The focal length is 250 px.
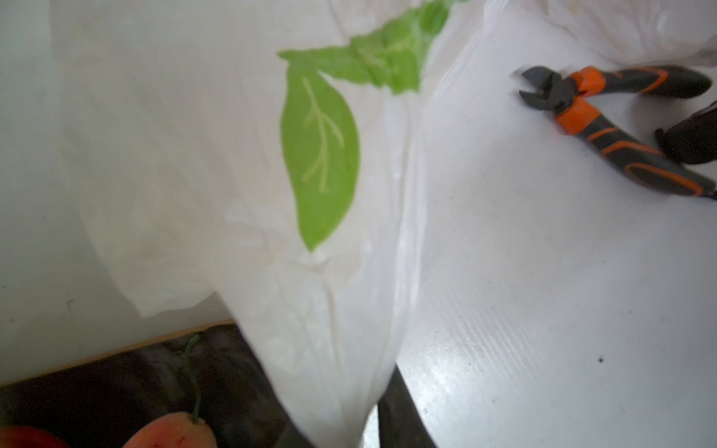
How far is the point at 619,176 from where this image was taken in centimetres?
19.7

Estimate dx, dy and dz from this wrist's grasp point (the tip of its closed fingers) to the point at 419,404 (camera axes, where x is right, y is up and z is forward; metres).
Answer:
(0.040, -0.056, 0.063)

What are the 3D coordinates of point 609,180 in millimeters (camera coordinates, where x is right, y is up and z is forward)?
(198, 32, 196)

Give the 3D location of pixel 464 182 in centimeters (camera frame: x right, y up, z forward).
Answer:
(7.8, 2.8, 18.1)

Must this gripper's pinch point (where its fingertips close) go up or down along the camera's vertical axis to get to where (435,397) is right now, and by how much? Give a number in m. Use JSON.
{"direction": "down", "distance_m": 0.052}

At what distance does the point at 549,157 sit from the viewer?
19.2 cm

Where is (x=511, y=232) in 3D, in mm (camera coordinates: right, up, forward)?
(111, -6, 180)

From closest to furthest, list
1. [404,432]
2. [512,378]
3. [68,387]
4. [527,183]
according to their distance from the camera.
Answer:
[404,432], [68,387], [512,378], [527,183]

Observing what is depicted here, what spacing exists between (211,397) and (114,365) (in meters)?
0.05

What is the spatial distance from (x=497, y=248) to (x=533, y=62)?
14.9cm

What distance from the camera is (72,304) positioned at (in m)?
0.14

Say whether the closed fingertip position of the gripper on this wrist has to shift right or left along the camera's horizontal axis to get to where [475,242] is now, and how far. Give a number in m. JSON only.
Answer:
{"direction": "right", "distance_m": 0.083}

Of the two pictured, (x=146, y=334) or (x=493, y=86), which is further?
(x=493, y=86)

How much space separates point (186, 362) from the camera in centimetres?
13.2

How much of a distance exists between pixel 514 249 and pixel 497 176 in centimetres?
5.1

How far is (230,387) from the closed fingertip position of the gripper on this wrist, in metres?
0.08

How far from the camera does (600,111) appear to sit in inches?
7.22

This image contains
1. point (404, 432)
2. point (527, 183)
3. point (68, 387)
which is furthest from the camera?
point (527, 183)

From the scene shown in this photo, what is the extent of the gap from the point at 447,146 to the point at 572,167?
0.10 metres

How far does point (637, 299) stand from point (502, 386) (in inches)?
4.81

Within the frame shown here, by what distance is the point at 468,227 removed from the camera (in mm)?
177

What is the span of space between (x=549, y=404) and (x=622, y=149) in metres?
0.18

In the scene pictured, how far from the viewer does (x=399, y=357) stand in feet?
0.53

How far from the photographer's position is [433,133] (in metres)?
0.18

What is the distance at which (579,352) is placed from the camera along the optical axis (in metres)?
0.17

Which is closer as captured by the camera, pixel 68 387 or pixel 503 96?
pixel 68 387
